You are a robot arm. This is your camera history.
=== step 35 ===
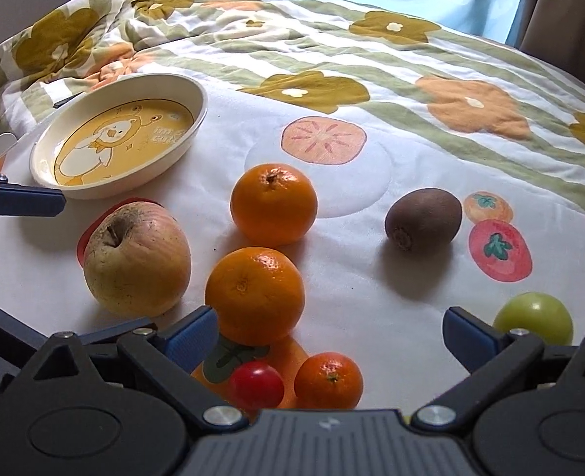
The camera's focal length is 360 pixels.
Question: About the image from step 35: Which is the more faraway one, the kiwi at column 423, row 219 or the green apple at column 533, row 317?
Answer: The kiwi

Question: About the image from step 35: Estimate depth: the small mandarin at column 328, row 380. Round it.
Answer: 7 inches

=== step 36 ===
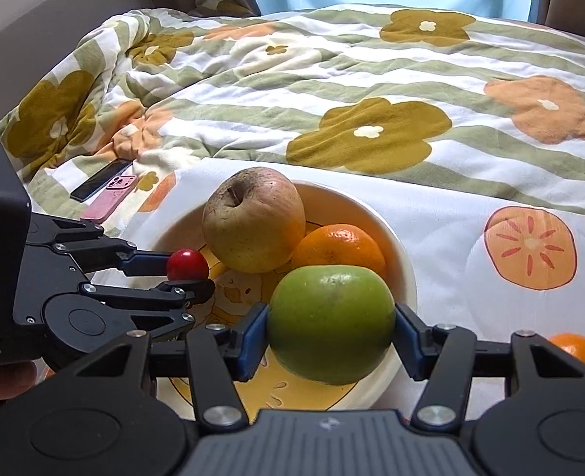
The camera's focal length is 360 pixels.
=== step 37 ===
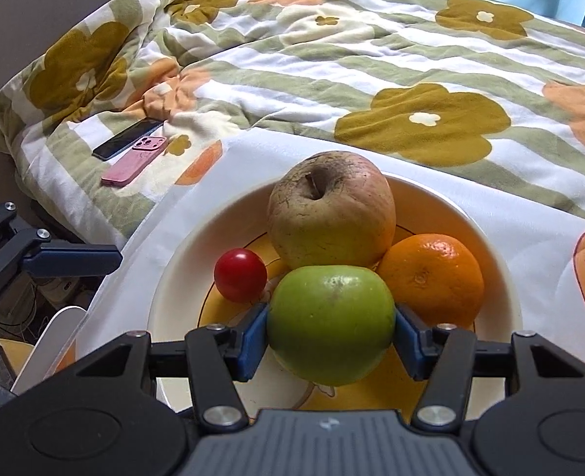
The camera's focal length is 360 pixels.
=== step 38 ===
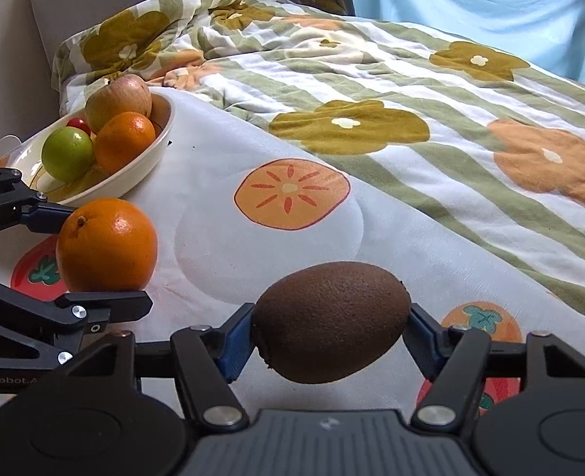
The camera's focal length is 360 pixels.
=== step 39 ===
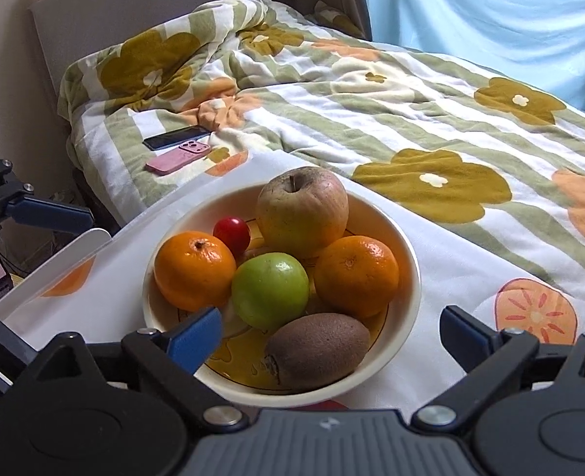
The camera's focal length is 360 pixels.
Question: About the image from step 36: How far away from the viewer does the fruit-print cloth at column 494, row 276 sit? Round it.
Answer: 9 inches

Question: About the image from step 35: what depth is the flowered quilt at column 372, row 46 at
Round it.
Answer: 36 inches

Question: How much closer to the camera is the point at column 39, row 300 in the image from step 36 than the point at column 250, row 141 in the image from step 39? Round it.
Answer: 25 inches

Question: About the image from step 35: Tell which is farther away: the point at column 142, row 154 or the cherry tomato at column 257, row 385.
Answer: The point at column 142, row 154

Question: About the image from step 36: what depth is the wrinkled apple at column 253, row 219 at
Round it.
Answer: 9 inches

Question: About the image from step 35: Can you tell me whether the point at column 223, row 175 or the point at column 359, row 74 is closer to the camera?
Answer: The point at column 223, row 175

